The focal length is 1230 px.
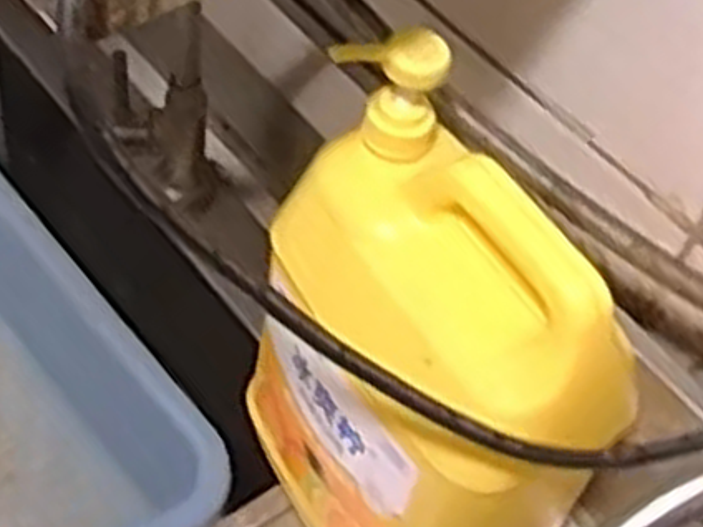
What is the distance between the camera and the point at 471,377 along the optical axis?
1.851 feet

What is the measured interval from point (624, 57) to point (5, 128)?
0.613 meters

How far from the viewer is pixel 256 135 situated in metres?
0.934

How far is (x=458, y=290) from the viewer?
1.894ft

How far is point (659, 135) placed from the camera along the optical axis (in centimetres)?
67.9

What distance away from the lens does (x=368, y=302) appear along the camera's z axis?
23.67 inches

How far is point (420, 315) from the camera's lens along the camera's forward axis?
0.584m

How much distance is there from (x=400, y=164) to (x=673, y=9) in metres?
0.154

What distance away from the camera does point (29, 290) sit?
0.996 metres

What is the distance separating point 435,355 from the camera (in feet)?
1.892

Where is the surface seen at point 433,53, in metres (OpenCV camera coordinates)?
(0.036, -0.094, 0.566)

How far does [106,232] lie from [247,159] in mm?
244

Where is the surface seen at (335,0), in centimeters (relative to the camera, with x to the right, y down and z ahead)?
(-0.9, -14.4, 67.9)

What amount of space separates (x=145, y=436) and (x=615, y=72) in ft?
1.533

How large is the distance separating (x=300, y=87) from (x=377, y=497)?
0.378 metres

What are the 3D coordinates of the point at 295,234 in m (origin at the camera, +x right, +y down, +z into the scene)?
(-0.029, -0.015, 0.636)

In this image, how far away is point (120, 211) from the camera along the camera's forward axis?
112.6 cm
